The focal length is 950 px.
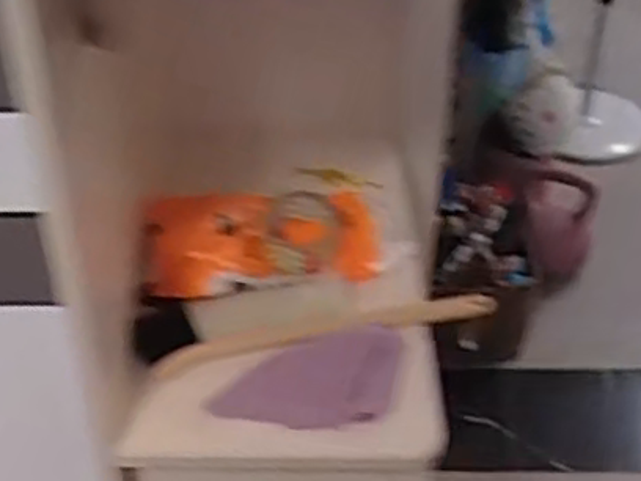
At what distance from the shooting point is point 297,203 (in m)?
1.114

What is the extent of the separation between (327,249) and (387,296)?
92 millimetres

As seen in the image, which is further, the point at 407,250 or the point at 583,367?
the point at 583,367

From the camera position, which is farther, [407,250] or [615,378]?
[615,378]

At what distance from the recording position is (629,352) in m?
2.206

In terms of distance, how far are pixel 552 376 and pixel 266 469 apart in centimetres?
125.7

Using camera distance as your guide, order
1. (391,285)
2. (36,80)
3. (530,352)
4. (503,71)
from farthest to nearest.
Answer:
(530,352) > (503,71) > (391,285) > (36,80)

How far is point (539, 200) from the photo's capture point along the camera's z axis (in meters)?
2.072

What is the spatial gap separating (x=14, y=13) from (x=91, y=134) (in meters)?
0.688

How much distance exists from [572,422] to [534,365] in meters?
0.143

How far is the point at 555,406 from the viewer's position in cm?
204.5

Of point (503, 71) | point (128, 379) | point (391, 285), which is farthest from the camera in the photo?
point (503, 71)

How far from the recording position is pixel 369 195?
117.8 centimetres

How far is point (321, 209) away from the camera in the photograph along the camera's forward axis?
1.128 meters

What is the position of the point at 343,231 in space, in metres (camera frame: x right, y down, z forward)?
(0.027, -0.010, 1.125)

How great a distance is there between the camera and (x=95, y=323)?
0.870 meters

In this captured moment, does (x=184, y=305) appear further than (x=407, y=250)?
No

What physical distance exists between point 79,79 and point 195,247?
310 millimetres

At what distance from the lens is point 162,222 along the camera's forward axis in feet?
3.633

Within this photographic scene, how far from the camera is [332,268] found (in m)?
1.078

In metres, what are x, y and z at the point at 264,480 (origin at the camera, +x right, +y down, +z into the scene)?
(-0.058, 0.248, 0.978)

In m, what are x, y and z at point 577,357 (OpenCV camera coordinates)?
(0.564, 0.258, 2.127)

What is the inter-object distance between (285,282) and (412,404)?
20.3 centimetres
